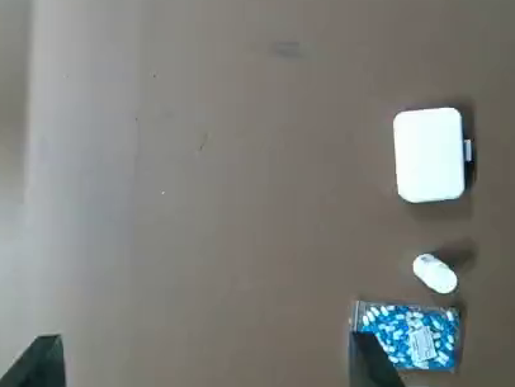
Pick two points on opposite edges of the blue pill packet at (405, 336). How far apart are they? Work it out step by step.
Physical size ≈ 8.4 cm
Opposite edges: (403, 370), (408, 305)
Size in pixels = √((408 − 403)² + (370 − 305)²) = 65 px
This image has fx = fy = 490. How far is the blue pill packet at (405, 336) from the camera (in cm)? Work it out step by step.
Distance = focal length × physical size / size in pixels = 490 × 8.4 / 65 = 63.3 cm
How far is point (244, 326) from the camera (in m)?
0.626
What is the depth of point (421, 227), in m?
0.618
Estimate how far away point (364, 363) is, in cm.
12.1
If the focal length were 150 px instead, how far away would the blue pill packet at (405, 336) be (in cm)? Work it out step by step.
Distance = focal length × physical size / size in pixels = 150 × 8.4 / 65 = 19.4 cm
